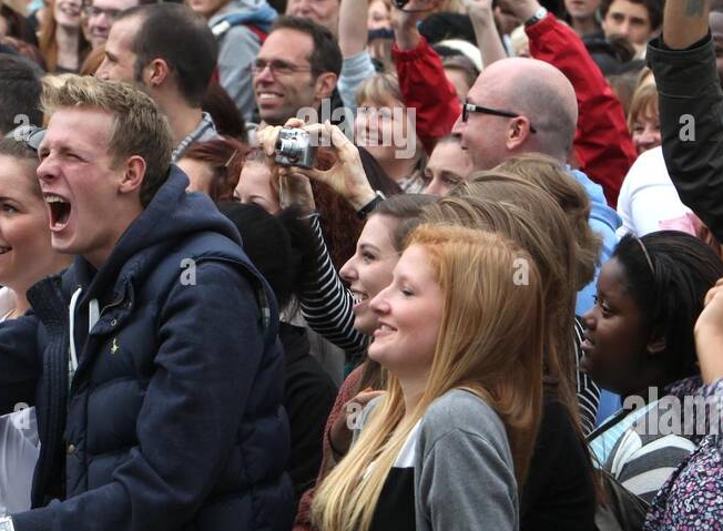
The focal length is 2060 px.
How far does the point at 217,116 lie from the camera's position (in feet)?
22.5

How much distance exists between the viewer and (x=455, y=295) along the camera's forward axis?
393cm

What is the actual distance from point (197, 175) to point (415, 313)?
1.91 m

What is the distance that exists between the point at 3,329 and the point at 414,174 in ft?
8.16

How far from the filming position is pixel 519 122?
575 cm

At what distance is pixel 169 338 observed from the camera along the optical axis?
420cm

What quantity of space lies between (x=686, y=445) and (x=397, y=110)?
2601mm

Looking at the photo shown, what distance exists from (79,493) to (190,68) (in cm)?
233

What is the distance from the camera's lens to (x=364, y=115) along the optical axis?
6736mm

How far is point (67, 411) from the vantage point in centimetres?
444

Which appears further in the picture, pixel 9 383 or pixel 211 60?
pixel 211 60

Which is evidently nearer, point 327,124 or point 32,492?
point 32,492

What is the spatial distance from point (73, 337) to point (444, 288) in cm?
95

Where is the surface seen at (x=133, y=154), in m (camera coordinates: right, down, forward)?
(-0.50, -0.24, 4.51)

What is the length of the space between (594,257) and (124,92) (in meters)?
1.21

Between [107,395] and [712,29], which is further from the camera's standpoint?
[712,29]

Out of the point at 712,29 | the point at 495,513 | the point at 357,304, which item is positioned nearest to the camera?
the point at 495,513

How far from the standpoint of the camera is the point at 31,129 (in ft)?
16.5

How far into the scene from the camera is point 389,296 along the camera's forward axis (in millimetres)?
3984

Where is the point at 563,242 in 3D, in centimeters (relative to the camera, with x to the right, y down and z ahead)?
(42, -5, 428)

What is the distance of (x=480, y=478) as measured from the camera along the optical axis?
3.72 m

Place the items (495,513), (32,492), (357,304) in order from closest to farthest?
(495,513), (32,492), (357,304)

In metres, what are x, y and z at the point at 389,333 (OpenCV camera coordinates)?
(0.05, 0.13, 3.96)
